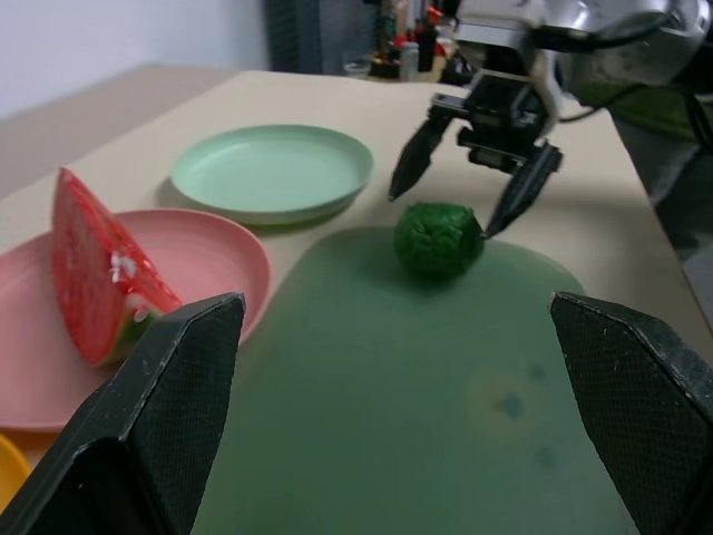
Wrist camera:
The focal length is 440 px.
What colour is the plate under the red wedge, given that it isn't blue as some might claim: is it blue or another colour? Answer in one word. Pink
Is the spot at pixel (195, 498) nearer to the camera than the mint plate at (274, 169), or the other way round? the spot at pixel (195, 498)
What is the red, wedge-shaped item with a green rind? A watermelon slice
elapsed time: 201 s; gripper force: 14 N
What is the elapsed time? The elapsed time is 201 s.
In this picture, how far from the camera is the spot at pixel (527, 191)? 28.2 cm
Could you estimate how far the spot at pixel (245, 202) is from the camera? 39.5 cm
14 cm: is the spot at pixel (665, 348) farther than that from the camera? no
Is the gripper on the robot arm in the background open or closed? The gripper's fingers are open.
